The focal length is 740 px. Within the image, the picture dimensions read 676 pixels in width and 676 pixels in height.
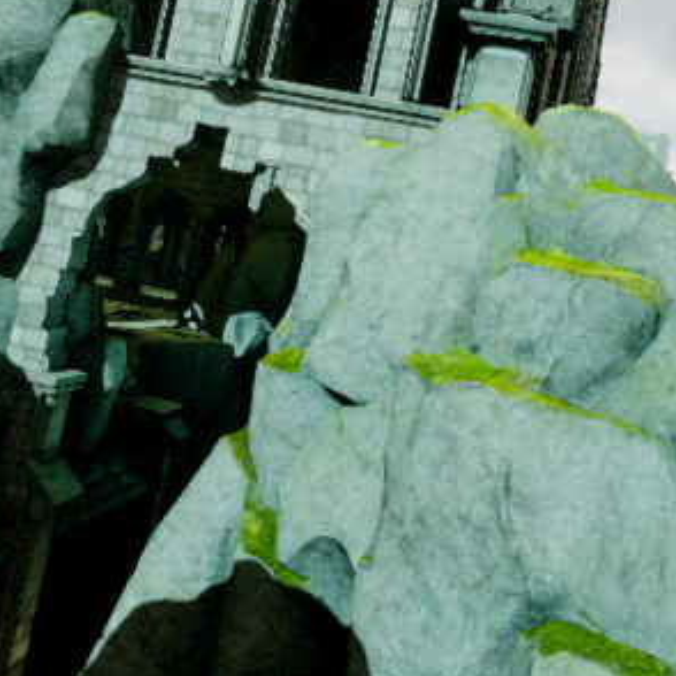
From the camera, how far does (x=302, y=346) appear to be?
30.6ft

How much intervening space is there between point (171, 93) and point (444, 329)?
32.5 feet

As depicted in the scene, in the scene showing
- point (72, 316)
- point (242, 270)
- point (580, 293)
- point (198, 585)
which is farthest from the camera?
point (242, 270)

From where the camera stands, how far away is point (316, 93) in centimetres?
1394

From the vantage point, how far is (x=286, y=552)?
8.51m

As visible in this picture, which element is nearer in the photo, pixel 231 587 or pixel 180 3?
pixel 231 587

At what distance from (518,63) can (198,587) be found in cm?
712

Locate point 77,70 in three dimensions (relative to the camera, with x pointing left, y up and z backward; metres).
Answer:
(4.80, 5.16, -14.67)

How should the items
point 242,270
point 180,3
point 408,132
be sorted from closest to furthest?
point 408,132, point 180,3, point 242,270

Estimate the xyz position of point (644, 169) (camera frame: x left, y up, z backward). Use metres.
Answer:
(-3.64, 1.99, -8.04)

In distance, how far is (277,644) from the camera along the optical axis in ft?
27.6

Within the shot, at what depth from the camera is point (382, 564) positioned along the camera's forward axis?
7103 millimetres

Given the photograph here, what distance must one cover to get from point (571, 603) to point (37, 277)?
13.4 meters

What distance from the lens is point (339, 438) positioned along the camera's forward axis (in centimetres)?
850

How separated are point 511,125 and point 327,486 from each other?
444 cm

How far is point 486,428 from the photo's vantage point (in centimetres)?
605

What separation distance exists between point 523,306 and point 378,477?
91.2 inches

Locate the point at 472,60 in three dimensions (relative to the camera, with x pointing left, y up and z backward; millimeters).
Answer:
(-1669, 3463, -8676)

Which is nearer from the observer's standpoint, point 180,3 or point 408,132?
point 408,132

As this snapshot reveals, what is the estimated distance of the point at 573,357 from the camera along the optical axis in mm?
6359

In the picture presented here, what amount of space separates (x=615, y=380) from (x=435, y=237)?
2587mm

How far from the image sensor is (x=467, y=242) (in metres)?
7.68

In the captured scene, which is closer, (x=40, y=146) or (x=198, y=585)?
(x=198, y=585)
